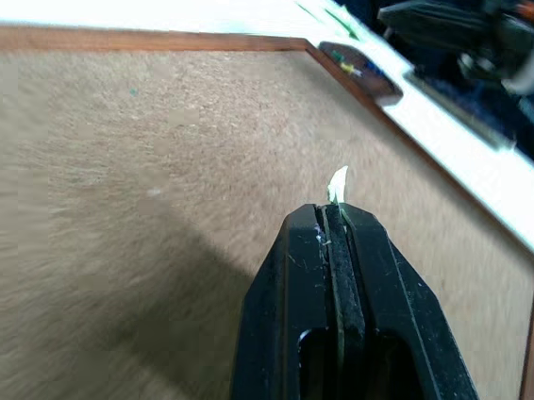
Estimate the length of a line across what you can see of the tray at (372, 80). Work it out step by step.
True span ~ 9.7 cm
Edge pixels: (332, 42), (396, 103)
Span in pixels = sqrt((396 - 332)**2 + (103 - 42)**2) = 88 px
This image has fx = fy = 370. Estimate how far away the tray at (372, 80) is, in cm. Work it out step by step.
Distance from the camera = focal length * true span / span in pixels = 370 * 9.7 / 88 = 40.8 cm
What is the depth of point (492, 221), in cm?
30.8
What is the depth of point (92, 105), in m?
0.167
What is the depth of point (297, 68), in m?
0.324
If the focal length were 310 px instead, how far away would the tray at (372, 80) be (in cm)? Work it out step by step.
Distance from the camera = focal length * true span / span in pixels = 310 * 9.7 / 88 = 34.2 cm
